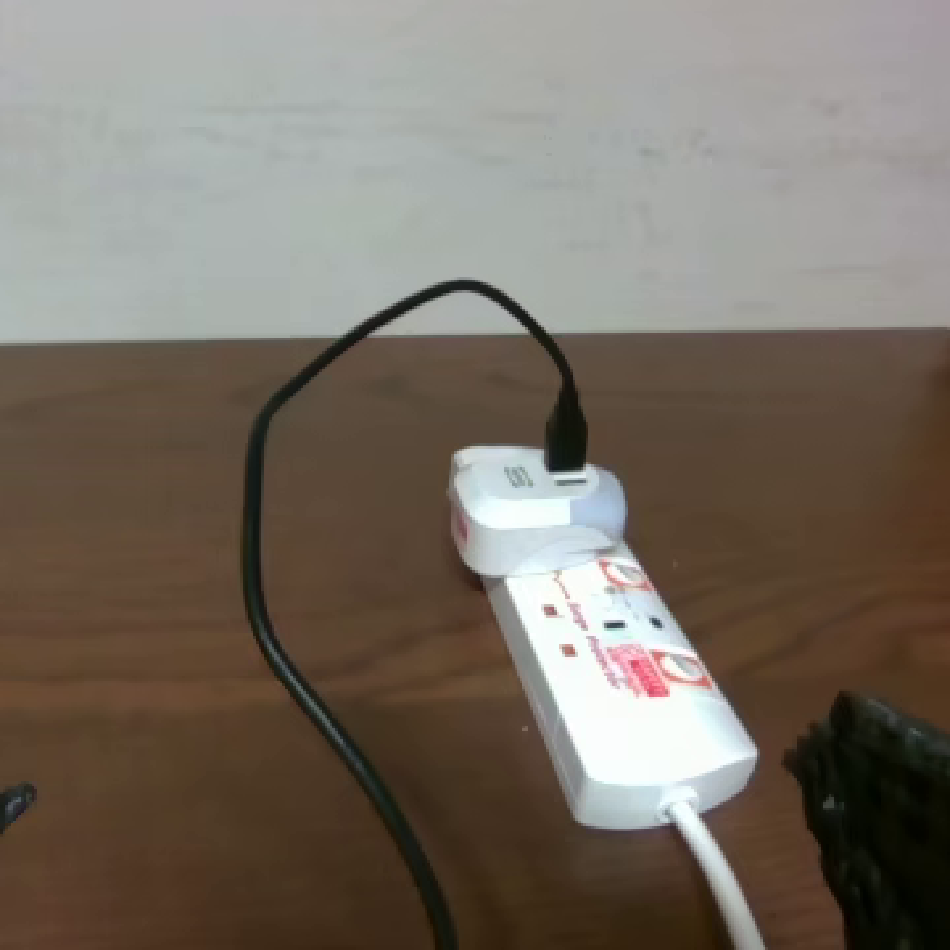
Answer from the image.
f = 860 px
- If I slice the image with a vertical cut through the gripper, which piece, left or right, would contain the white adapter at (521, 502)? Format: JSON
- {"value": "right"}
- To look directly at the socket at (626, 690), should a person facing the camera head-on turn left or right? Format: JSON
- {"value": "left"}
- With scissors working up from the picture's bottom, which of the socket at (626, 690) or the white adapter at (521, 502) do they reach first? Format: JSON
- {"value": "the socket"}
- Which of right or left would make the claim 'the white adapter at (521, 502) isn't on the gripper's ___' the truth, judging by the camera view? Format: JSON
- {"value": "left"}
